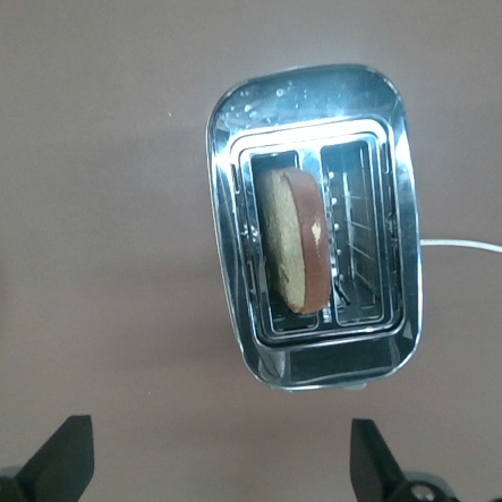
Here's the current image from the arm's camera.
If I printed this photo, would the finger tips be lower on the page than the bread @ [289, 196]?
Yep.
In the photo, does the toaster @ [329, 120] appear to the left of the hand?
nope
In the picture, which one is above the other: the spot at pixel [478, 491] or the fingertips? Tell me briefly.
The fingertips appear above the spot at pixel [478, 491] in the picture.
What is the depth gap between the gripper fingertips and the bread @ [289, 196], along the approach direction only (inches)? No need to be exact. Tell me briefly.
About 6in, forward only.
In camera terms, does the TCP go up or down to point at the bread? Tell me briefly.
Should be up.
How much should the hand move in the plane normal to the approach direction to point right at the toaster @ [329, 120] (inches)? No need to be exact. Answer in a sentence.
Move 3in right and 6in up.
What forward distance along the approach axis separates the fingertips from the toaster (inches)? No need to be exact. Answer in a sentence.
It's 7in.
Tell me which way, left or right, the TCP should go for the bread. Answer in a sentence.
I'm going with right.
